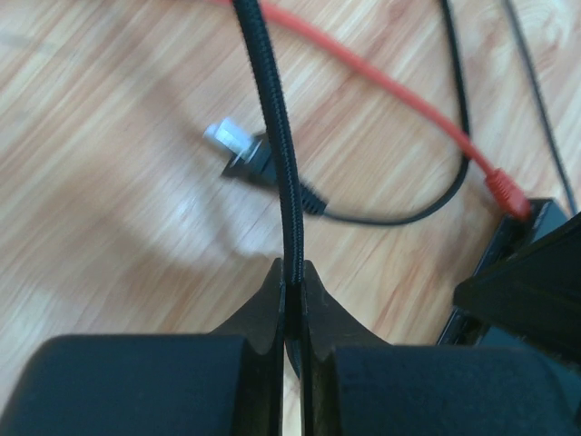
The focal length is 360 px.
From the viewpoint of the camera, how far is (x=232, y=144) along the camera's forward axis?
0.413 feet

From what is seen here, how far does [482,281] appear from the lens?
0.167m

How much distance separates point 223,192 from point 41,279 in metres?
0.072

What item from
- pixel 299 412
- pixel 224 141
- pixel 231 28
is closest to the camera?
pixel 299 412

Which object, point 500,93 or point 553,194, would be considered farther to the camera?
point 553,194

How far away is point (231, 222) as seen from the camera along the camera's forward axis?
0.149m

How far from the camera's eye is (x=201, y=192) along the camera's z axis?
0.470 ft

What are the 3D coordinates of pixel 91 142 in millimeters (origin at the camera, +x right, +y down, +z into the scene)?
(-74, -28, 127)

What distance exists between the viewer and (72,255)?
0.126 m

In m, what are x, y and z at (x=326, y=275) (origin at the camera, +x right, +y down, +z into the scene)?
(0.014, 0.026, 0.168)

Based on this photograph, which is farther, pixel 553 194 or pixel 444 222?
pixel 553 194

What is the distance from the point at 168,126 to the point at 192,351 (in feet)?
0.402

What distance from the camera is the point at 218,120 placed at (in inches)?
5.71

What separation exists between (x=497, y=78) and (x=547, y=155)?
67 millimetres

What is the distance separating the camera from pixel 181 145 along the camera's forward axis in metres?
0.139

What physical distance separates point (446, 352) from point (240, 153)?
0.108m

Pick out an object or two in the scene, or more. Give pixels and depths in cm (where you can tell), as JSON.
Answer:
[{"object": "red plug", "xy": [505, 193], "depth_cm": 19.3}, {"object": "black power plug", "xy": [243, 151], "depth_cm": 12.7}, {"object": "black braided cable", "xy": [272, 118]}]

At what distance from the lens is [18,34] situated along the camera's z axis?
11.7 centimetres
